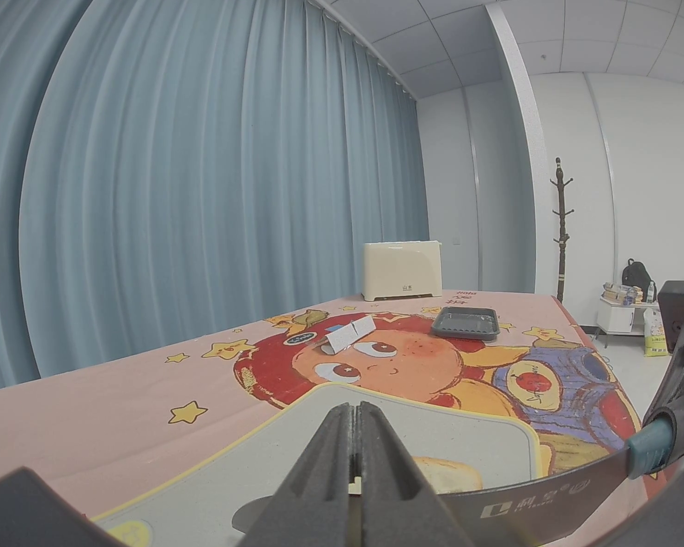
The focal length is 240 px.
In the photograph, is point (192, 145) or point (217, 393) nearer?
point (217, 393)

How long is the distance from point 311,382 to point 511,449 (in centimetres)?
19.5

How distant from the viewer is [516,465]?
0.102 metres

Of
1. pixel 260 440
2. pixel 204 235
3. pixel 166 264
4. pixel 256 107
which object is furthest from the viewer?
pixel 256 107

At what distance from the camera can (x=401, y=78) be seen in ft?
7.410

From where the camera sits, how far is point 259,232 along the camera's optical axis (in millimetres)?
1083

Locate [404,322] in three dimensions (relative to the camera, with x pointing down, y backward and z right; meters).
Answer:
(0.093, -0.442, 0.118)

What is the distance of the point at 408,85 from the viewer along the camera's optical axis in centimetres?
239.6

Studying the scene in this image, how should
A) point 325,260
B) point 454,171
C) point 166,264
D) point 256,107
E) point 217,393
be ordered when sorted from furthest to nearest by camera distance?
point 454,171, point 325,260, point 256,107, point 166,264, point 217,393

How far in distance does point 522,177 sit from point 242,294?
9.023 ft

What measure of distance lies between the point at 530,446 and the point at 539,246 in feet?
5.622

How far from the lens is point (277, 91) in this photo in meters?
1.073

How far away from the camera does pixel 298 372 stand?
269 millimetres

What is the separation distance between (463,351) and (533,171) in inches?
64.81

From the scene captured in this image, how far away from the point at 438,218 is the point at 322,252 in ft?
6.383

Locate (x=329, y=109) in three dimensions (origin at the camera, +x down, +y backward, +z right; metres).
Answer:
(-1.060, -1.384, -0.086)

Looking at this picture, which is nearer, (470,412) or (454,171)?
(470,412)

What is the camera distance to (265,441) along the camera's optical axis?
0.150 metres

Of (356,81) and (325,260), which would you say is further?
(356,81)

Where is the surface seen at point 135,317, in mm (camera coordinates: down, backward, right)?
(145, -669, -717)

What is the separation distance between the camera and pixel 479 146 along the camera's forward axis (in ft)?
7.582

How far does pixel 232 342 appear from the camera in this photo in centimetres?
37.6

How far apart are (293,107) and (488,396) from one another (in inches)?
58.28
